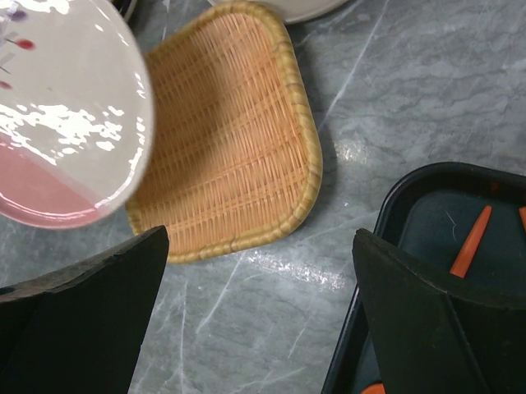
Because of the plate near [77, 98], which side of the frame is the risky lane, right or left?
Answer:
Left.
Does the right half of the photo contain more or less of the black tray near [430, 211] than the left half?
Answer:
More.
